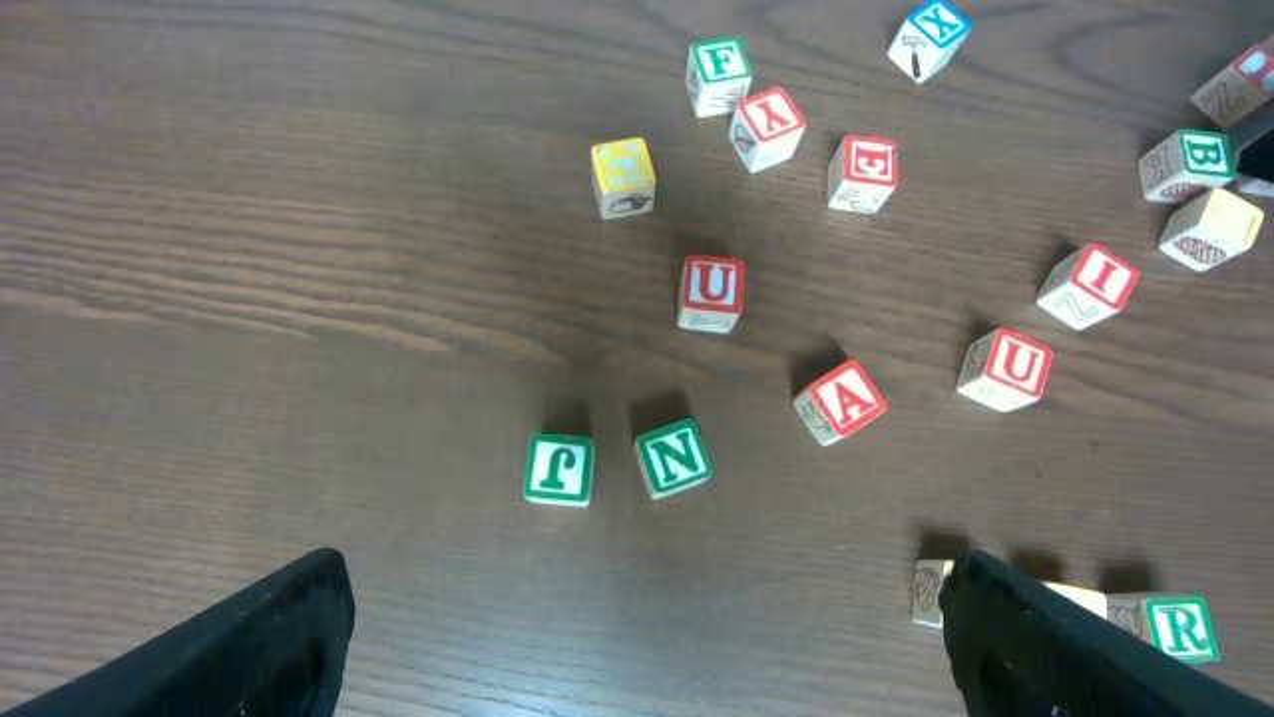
In a photo editor, should I drag the green-lettered cube at x=560, y=457 right or left to bring it horizontally closer to the red-faced cube at x=839, y=405?
Answer: right
Which half of the frame is the better place to drop a tool that must not touch the red-faced cube at x=839, y=405, left or right?
Answer: left
